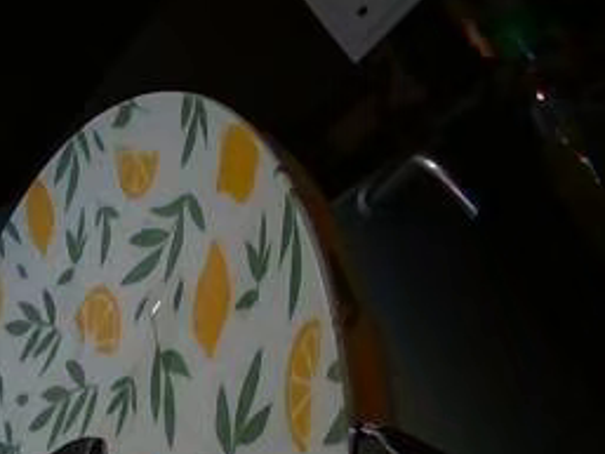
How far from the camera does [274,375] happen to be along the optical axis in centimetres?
17.0

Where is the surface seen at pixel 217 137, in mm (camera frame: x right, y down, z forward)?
(-18, -19, 206)

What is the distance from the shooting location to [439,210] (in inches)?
20.53

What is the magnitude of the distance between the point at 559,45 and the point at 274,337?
1.369ft

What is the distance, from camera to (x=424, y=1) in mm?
611

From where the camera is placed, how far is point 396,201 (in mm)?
515

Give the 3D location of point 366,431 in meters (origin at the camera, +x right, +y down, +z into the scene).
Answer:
(0.007, 0.024, 0.110)

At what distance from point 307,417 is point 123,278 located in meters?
0.09

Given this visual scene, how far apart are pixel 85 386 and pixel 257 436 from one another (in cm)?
7.8

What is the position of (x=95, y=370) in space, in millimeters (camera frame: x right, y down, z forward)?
(-52, 35, 232)

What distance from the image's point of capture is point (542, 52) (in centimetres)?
55.1

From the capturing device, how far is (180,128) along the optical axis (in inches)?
8.65

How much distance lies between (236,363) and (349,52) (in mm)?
491

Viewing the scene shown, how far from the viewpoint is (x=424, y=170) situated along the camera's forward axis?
0.53 metres

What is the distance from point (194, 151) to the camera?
0.21 metres

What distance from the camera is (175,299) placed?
0.21 metres
